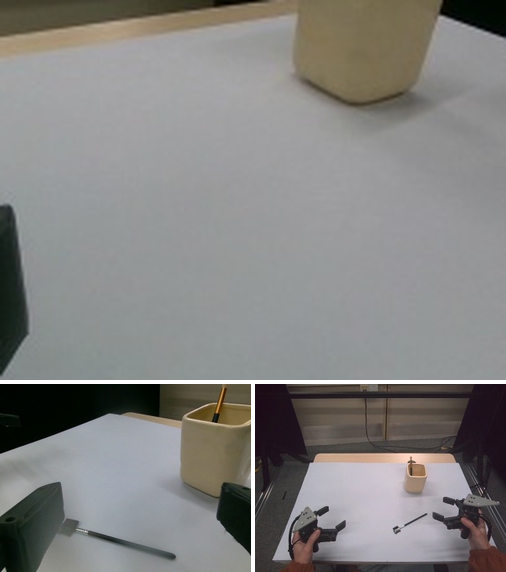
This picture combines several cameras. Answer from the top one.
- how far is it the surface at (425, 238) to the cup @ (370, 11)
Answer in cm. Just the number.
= 16.8
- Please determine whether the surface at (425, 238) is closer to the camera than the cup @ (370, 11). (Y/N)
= Y
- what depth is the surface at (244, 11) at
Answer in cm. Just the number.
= 65.1
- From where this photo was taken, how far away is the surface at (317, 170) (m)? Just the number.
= 0.344
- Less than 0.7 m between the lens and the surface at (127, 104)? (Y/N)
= Y
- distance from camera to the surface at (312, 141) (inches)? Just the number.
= 14.7
